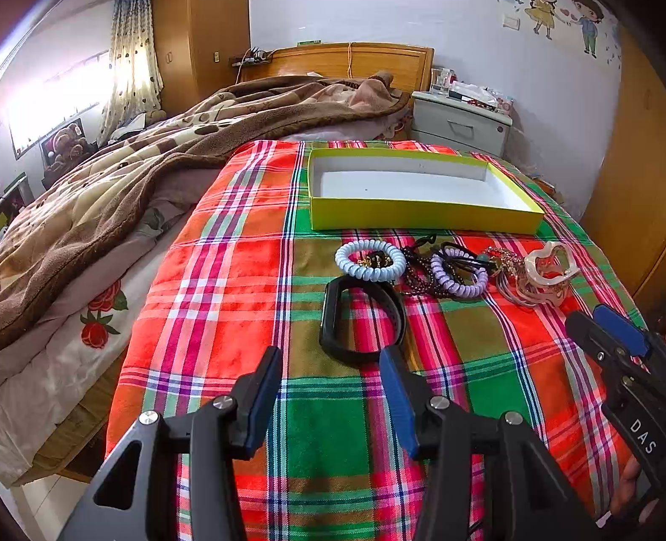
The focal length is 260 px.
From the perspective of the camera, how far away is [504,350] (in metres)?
0.147

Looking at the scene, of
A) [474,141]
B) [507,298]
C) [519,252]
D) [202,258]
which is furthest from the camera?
[474,141]

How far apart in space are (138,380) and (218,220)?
18.0cm

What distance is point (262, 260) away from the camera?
0.682 feet

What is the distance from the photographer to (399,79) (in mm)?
1077

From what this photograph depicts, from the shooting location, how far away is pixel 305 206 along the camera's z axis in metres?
0.273

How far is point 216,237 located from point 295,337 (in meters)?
0.136

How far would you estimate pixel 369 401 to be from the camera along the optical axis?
0.129 m

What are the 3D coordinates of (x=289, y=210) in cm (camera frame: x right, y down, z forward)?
(-4.6, -6.4, 26.8)

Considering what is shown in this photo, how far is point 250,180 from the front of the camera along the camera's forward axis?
1.051 feet

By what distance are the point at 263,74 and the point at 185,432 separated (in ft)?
7.015

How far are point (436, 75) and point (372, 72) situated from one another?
53.9 cm

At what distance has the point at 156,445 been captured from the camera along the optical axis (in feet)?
0.160

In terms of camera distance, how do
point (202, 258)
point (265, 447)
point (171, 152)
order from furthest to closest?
point (171, 152) → point (202, 258) → point (265, 447)

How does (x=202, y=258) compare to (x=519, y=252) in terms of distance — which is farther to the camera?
(x=519, y=252)

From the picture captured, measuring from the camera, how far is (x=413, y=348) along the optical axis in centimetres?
15.5

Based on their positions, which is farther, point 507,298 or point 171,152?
point 171,152

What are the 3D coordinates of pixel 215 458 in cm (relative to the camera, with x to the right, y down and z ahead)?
(-3.0, 4.8, 4.9)

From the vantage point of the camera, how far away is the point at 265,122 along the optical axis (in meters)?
0.555

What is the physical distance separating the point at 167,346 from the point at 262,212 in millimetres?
166

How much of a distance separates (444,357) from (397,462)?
7.2 cm

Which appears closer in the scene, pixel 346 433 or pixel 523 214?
pixel 346 433

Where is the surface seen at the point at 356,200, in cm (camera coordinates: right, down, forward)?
(2.0, -6.0, 21.8)
